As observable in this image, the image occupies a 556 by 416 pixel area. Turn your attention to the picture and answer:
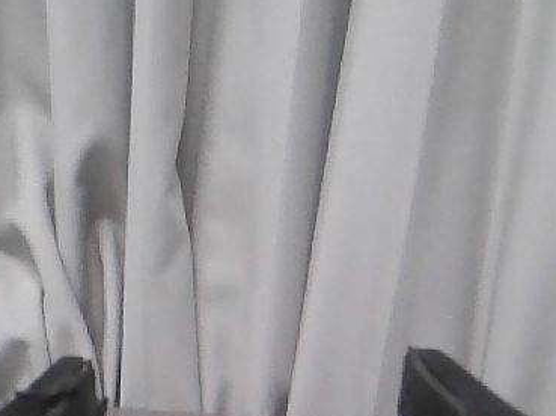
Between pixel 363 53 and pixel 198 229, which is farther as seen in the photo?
pixel 198 229

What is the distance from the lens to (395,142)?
2.089 feet

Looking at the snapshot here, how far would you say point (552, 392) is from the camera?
0.691m

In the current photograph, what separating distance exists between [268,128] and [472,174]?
7.31 inches

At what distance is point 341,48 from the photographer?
653mm

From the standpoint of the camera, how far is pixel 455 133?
2.149 feet

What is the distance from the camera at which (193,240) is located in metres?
0.694

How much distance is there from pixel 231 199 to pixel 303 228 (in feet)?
0.233

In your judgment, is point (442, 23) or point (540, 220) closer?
point (442, 23)

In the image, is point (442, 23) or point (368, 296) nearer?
point (442, 23)

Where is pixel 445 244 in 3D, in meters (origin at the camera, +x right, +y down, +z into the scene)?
(0.150, 0.033, 0.672)

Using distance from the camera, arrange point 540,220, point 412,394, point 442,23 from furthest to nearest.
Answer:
point 540,220 > point 442,23 > point 412,394

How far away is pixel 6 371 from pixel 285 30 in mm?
405

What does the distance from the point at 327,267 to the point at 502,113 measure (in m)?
0.204

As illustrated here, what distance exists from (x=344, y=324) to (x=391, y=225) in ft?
0.336

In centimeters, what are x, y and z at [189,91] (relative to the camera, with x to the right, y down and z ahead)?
(-7.9, -10.4, 66.2)

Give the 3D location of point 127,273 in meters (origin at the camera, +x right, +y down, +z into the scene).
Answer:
(-0.137, 0.060, 0.669)

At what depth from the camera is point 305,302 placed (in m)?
0.685

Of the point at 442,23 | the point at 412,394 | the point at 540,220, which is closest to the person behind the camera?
the point at 412,394

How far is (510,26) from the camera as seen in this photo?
2.134ft

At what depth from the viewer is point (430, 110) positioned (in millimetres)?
629

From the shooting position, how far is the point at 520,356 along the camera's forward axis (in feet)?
2.261

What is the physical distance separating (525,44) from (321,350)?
1.057 ft
